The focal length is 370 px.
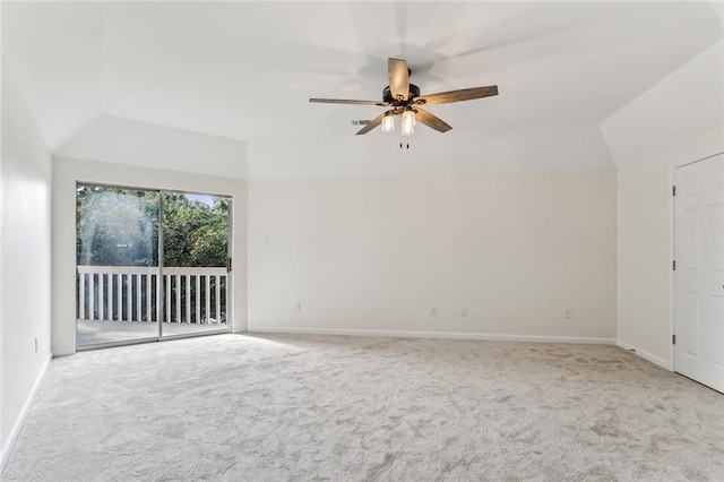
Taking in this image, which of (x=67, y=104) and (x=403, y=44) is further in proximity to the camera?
(x=67, y=104)

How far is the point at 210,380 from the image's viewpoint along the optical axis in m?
3.46

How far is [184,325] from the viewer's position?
5172 millimetres

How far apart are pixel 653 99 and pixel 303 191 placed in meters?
4.13

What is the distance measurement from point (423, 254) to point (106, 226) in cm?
413

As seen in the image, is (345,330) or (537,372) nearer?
(537,372)

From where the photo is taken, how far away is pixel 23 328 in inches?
112

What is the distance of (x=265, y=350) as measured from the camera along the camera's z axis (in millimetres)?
4492

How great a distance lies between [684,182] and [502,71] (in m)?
2.23

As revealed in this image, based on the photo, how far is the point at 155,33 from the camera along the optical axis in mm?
2541

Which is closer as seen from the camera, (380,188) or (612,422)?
(612,422)

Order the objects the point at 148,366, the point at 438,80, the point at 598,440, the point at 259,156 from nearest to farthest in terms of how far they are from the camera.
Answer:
1. the point at 598,440
2. the point at 438,80
3. the point at 148,366
4. the point at 259,156

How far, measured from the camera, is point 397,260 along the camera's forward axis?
17.5 ft

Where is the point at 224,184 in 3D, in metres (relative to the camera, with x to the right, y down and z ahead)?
(-1.97, -0.80, 5.32)

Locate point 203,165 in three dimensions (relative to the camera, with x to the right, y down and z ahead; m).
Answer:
(-2.15, -1.02, 5.04)

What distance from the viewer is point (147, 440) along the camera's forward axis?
2375 mm

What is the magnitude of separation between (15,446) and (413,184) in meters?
4.63

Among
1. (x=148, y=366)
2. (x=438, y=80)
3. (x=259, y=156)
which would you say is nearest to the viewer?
(x=438, y=80)

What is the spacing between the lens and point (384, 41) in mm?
2598

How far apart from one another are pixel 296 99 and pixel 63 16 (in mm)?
1799

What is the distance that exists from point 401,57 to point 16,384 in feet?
11.8

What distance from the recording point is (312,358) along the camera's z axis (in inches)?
165

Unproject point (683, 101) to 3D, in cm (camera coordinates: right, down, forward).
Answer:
(277, -120, 321)
